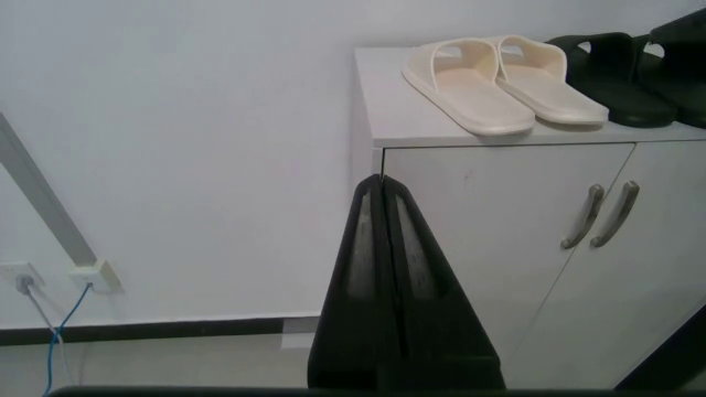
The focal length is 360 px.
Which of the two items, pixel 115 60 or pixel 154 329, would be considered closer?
pixel 115 60

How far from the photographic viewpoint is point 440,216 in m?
0.34

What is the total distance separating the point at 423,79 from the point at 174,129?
0.38 metres

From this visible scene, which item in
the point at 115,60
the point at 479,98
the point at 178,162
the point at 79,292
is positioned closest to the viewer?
the point at 479,98

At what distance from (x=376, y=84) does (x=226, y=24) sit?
22.9 cm

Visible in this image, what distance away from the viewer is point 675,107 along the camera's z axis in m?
0.31

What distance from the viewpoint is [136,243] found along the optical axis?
66.6 centimetres

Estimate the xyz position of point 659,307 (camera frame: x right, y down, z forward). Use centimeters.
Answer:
(42.9, 14.5, 49.2)

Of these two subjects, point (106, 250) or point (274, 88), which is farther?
point (106, 250)

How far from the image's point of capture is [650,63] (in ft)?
1.24

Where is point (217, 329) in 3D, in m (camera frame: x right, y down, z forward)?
(-0.307, 0.295, 0.836)

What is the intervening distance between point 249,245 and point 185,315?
0.28 meters

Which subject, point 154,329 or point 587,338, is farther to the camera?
point 154,329

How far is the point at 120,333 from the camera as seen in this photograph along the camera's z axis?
32.40 inches

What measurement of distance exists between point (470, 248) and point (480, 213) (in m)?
0.05

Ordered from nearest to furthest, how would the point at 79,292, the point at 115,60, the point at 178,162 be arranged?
1. the point at 115,60
2. the point at 178,162
3. the point at 79,292

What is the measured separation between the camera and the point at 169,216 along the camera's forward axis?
2.077ft

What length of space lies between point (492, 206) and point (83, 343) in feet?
3.15

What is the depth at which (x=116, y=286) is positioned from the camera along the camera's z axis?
0.72 m

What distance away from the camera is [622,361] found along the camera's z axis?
0.59m

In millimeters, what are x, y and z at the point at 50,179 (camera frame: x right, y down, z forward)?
(-478, -37, 571)

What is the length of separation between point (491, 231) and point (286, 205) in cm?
37.4

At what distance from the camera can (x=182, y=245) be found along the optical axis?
676 millimetres
